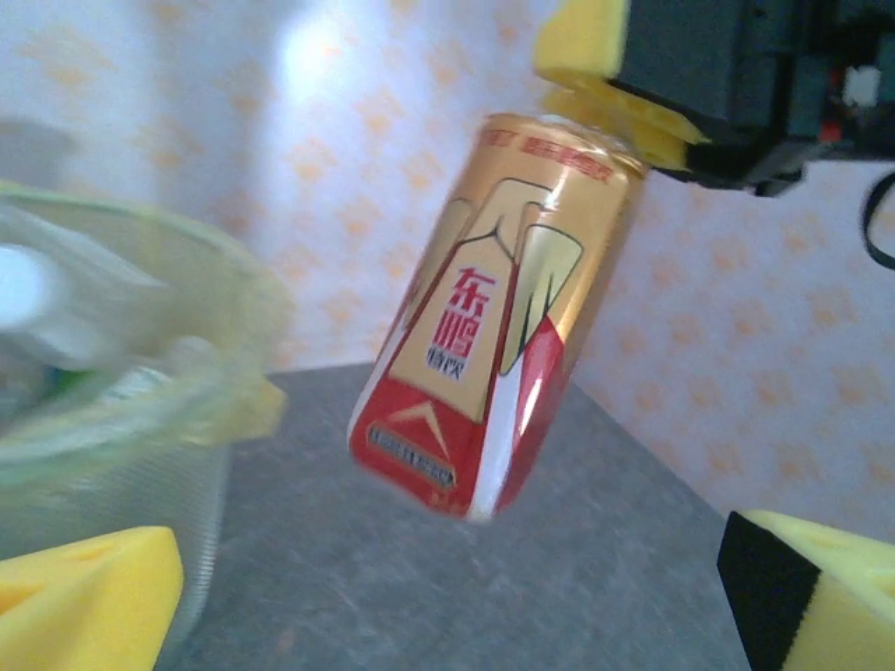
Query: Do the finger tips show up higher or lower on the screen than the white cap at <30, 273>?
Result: lower
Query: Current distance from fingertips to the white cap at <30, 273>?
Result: 25.2 cm
